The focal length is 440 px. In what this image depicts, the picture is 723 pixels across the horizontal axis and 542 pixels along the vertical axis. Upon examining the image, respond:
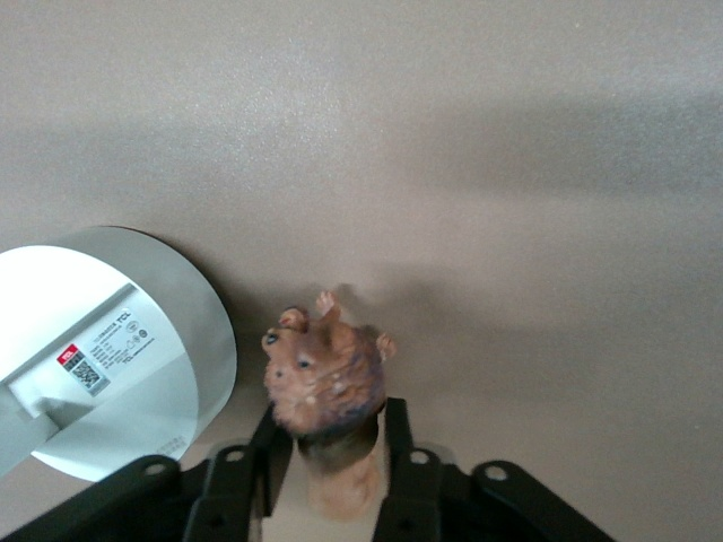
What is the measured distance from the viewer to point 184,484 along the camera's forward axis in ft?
0.367

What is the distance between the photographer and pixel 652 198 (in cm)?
16.1

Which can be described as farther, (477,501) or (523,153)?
(523,153)

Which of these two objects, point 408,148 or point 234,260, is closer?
point 408,148

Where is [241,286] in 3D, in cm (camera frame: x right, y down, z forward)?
(-5.7, 0.5, 20.2)

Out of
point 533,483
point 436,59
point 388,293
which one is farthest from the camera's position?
point 388,293

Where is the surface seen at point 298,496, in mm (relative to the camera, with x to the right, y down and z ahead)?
(-36, 119, 235)

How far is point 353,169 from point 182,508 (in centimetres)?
12.9

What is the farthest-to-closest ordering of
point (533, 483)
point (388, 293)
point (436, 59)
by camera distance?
point (388, 293), point (436, 59), point (533, 483)

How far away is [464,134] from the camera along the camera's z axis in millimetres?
166

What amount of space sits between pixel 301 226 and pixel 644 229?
135 mm

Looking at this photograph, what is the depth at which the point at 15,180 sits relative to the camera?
20.5 cm

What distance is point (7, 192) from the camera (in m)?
0.208

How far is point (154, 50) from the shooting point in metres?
0.176

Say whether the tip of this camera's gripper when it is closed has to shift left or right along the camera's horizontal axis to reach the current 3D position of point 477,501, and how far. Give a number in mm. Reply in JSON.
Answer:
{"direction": "right", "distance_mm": 38}

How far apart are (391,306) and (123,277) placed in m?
0.109

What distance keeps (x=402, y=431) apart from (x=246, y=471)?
1.91 inches

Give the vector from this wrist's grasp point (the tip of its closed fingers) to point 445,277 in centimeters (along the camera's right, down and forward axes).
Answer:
(4.4, -6.2, 1.9)

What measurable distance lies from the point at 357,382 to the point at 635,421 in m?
0.141

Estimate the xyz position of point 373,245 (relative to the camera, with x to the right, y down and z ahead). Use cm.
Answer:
(0.4, -1.3, 18.5)

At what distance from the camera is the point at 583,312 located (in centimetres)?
17.8

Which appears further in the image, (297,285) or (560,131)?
(297,285)

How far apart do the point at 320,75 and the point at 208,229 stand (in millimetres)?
82

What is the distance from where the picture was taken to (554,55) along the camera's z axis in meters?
0.153

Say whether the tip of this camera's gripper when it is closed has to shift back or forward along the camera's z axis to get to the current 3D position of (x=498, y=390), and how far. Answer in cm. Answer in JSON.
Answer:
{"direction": "forward", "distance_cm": 3.1}

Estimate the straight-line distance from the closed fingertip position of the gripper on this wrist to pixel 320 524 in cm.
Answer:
10.6

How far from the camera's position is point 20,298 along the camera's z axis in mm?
181
